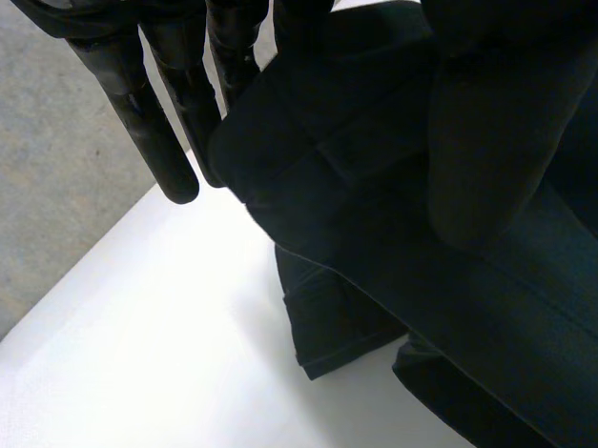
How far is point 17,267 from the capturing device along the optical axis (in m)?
0.589

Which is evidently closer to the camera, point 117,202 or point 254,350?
point 254,350

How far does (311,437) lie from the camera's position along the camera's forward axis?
204 millimetres

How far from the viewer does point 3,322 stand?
598mm

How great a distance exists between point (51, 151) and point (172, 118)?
194 millimetres

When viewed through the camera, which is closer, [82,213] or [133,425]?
[133,425]

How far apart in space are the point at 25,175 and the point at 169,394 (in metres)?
0.465

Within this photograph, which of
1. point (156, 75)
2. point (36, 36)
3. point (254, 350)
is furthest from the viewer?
point (156, 75)

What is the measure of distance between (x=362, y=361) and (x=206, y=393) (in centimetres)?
12.2

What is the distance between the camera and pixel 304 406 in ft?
0.719

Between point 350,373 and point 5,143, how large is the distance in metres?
0.595

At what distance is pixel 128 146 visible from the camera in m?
0.629

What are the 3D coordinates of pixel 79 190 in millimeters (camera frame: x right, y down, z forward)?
(-358, -55, 607)

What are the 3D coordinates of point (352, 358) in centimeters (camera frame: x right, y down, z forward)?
(3.2, 8.1, 22.4)

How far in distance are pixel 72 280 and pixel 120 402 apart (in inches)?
13.72

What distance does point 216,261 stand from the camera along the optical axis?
376 mm

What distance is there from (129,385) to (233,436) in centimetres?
14.2

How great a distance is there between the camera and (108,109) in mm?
599

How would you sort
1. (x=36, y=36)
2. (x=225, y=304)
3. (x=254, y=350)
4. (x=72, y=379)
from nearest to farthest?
(x=254, y=350) → (x=225, y=304) → (x=72, y=379) → (x=36, y=36)

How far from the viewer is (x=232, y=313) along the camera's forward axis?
0.310 metres

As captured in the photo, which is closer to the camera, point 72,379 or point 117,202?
point 72,379

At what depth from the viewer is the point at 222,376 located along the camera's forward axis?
10.62 inches

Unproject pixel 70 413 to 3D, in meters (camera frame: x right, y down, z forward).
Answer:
(-0.217, 0.180, 0.350)
